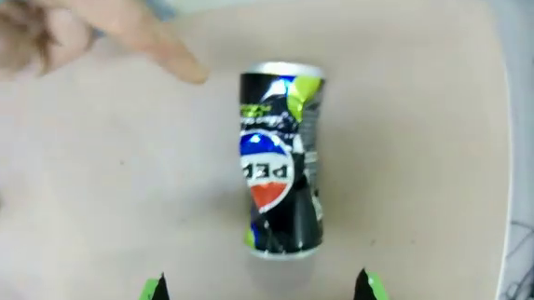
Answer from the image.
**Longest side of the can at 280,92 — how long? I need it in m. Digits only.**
0.109

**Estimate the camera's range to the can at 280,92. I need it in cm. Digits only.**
17.3

